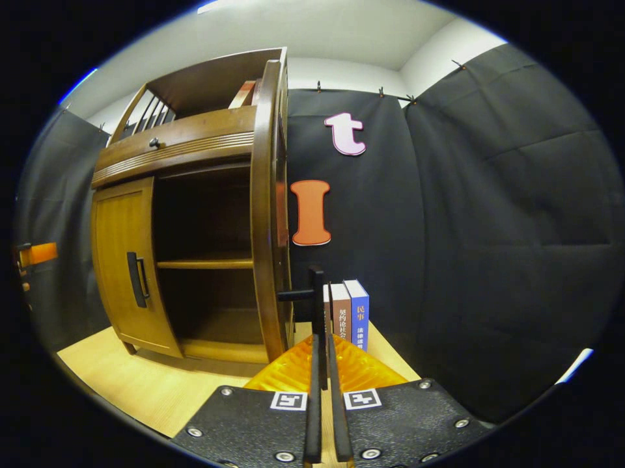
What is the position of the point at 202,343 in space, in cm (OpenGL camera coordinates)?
(-29.1, -32.5, -42.2)

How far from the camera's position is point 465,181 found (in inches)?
25.53

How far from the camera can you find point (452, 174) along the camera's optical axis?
0.715 m

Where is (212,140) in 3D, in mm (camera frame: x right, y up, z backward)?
(-190, 203, -328)

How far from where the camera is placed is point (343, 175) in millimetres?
898

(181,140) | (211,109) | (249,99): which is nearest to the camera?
(181,140)

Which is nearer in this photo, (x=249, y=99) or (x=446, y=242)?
(x=249, y=99)

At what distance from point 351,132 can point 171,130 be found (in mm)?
824

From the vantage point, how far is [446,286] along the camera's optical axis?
2.431 feet

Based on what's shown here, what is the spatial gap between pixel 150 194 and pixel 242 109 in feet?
0.897

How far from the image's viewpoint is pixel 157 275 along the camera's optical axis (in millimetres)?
351

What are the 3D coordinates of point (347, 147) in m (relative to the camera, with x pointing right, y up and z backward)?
(0.167, 0.467, -0.901)

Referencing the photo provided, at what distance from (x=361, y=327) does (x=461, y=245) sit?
577 mm

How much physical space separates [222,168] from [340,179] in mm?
627

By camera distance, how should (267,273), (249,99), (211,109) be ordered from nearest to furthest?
(267,273) → (249,99) → (211,109)

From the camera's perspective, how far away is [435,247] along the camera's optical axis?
0.829m

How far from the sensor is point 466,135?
0.588 meters

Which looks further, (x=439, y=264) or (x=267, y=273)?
(x=439, y=264)

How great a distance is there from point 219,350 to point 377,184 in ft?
3.054

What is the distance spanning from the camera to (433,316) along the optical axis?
78.5 cm

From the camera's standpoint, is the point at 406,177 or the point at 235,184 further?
the point at 406,177

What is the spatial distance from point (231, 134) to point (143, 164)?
211 millimetres

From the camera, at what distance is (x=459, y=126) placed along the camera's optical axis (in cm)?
60.8
